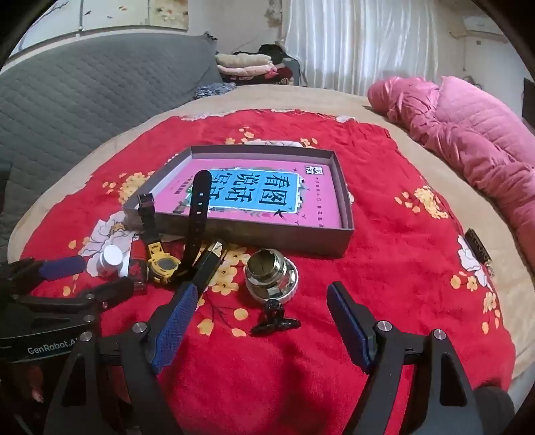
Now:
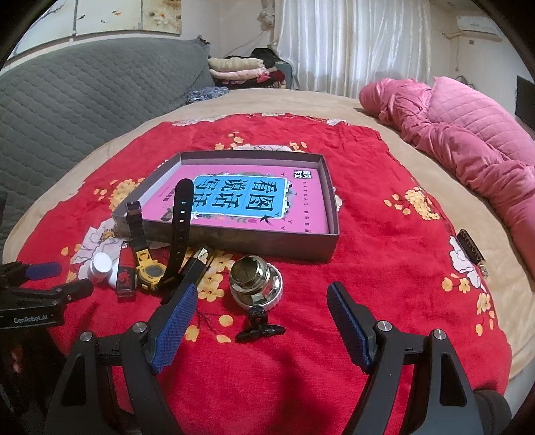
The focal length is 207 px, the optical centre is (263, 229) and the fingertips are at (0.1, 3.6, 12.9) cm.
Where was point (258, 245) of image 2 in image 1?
[272, 239]
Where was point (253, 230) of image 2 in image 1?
[267, 224]
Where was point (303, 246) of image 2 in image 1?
[317, 241]
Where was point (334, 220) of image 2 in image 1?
[347, 215]
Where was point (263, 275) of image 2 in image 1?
[281, 268]
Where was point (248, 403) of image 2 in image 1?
[262, 396]
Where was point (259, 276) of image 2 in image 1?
[276, 269]
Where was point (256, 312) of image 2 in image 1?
[272, 305]
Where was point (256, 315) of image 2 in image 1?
[272, 308]
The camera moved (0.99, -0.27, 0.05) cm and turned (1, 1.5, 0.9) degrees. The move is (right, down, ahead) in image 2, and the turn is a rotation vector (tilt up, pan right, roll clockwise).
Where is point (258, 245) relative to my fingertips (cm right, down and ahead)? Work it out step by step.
Same point in image 1: (272, 239)
Lens distortion: small
With the camera's turn undone = (272, 239) rotated by (-1, -1.5, -0.9) degrees = (267, 243)
Parallax in x = 267 - 258 = 9 px, too small to triangulate
Depth ≈ 22.1 cm
Right of the camera = (x - centre x) * depth / focal length = (258 - 263) * 22.1 / 207 = -0.5 cm
Down from the camera = (y - centre y) * depth / focal length = (245 - 229) * 22.1 / 207 = 1.7 cm
From the fingertips = (right, down, depth) - fingertips = (-0.5, 1.7, 22.1) - (0.1, 3.6, 12.9) = (-0.6, -1.9, 9.2) cm
Between the fingers? no
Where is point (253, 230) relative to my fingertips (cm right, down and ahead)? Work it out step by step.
Same point in image 1: (267, 224)
Lens distortion: small
With the camera's turn undone = (267, 224) rotated by (-1, -1.5, -0.9) degrees = (262, 228)
Parallax in x = 262 - 253 = 9 px, too small to triangulate
Depth ≈ 20.8 cm
Right of the camera = (x - centre x) * depth / focal length = (253 - 263) * 20.8 / 207 = -1.0 cm
Down from the camera = (y - centre y) * depth / focal length = (230 - 229) * 20.8 / 207 = 0.1 cm
From the fingertips = (right, down, depth) - fingertips = (-1.0, 0.1, 20.8) - (0.1, 3.6, 12.9) = (-1.1, -3.5, 7.9) cm
Between the fingers? no
